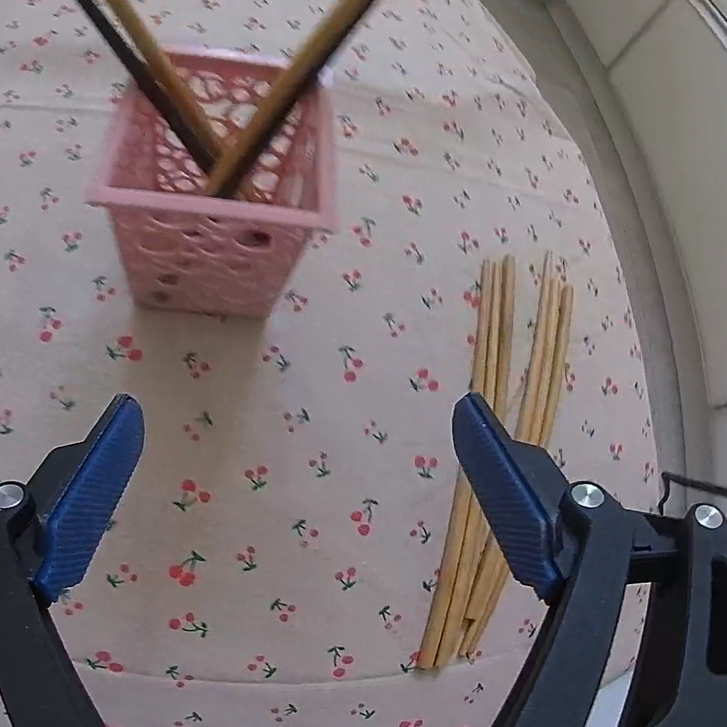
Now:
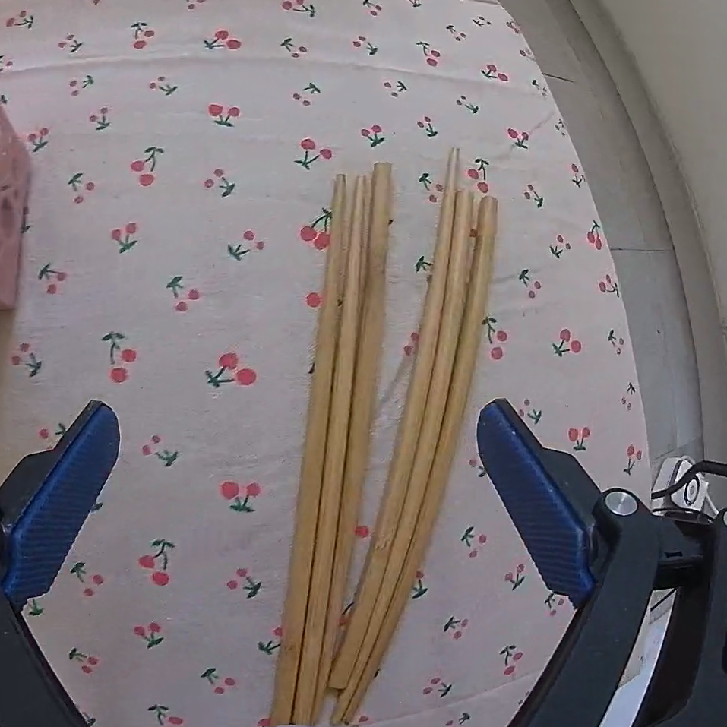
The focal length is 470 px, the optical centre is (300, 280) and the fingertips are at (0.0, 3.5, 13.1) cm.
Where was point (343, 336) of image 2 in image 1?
[489, 366]
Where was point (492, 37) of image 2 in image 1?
[569, 168]
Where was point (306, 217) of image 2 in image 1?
[466, 285]
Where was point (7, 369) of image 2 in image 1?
[257, 365]
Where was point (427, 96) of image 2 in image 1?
[531, 210]
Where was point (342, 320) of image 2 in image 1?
[489, 356]
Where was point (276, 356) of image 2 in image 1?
[450, 375]
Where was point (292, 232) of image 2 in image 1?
[458, 294]
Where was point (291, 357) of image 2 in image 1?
[458, 376]
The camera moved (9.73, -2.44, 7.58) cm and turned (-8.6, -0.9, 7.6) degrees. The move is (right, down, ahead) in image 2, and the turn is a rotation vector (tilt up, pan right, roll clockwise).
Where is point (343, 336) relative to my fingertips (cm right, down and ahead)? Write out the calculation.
In image 1: (489, 366)
Lens distortion: too large to triangulate
Depth ≈ 17.2 cm
Right of the camera = (x - centre x) * depth / focal length = (343 - 300) * 17.2 / 470 = 1.6 cm
Down from the camera = (y - centre y) * depth / focal length = (336 - 280) * 17.2 / 470 = 2.0 cm
From the fingertips = (right, down, depth) - fingertips = (1.6, 2.0, 17.2) - (0.0, 3.5, 13.1) = (1.6, -1.5, 4.1) cm
Between the fingers? no
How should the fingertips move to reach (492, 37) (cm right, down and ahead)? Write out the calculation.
In image 1: (569, 168)
Lens distortion: too large to triangulate
Depth ≈ 24.5 cm
Right of the camera ≈ 11.9 cm
Down from the camera ≈ -15.0 cm
From the fingertips = (right, down, depth) - fingertips = (11.9, -15.0, 24.5) - (0.0, 3.5, 13.1) = (11.9, -18.5, 11.4) cm
Between the fingers? no
